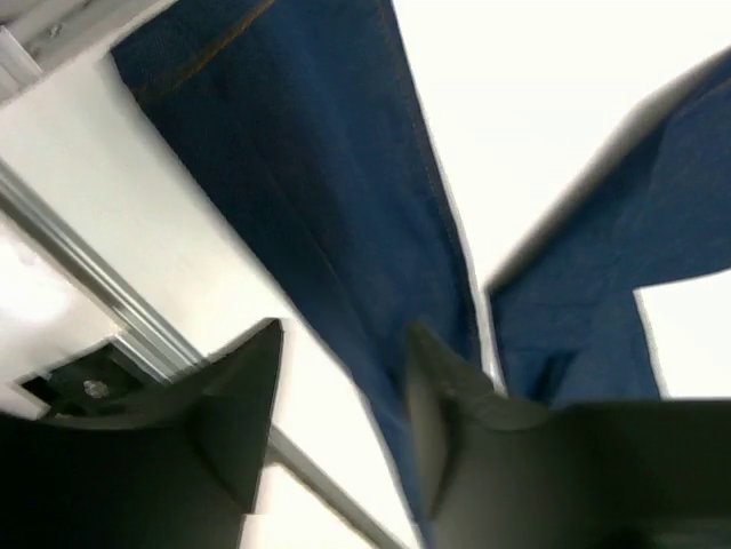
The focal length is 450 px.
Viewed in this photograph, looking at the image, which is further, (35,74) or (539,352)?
(539,352)

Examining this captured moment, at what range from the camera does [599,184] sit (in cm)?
28.1

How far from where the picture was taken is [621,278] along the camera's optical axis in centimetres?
32.5

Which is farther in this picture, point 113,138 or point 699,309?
point 699,309

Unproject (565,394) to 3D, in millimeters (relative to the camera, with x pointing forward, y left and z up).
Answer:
(398, -187, -103)

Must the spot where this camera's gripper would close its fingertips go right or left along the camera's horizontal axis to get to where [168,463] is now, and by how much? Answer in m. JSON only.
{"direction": "left", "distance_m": 0.022}

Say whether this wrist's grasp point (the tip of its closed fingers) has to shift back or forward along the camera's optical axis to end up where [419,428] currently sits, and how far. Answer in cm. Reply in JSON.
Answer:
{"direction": "back", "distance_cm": 3.6}

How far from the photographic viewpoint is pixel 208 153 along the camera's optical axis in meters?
0.262

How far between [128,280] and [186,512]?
0.278 m

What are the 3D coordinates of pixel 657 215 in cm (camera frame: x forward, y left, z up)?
(29.2, -19.8, 4.2)

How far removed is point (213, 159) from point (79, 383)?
0.234m

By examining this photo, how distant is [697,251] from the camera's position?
0.313 metres

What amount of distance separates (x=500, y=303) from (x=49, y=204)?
313mm

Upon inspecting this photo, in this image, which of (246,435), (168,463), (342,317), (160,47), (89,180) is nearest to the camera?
(168,463)

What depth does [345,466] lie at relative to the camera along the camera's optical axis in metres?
0.461

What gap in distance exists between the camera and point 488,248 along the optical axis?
0.308m

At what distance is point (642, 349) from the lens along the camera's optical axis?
1.222ft

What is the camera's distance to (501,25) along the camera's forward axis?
0.744 ft

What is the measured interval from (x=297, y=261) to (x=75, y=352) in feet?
0.637

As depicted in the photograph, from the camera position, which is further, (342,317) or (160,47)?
(342,317)

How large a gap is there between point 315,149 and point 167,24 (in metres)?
0.096

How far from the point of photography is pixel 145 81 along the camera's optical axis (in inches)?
9.32

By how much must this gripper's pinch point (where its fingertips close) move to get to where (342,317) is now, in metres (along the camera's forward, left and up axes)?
(0.189, 0.006, -0.012)

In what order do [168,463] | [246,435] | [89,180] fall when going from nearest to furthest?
[168,463], [246,435], [89,180]

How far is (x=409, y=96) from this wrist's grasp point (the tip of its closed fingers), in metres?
0.156

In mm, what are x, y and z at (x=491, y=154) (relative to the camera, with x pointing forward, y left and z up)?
(268, -81, 74)
